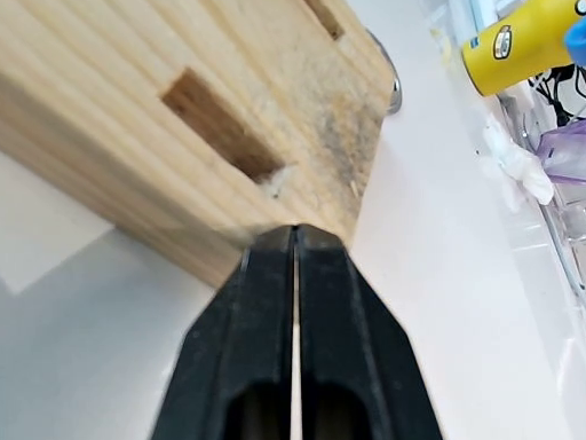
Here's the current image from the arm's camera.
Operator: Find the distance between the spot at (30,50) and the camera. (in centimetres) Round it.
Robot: 7 centimeters
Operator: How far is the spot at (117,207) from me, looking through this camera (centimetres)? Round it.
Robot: 8 centimeters
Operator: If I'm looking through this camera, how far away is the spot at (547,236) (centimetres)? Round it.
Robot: 42 centimeters
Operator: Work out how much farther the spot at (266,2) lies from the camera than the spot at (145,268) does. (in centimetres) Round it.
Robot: 3 centimeters
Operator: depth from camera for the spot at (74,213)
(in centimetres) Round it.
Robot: 8 centimeters
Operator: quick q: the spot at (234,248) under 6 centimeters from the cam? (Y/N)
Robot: N
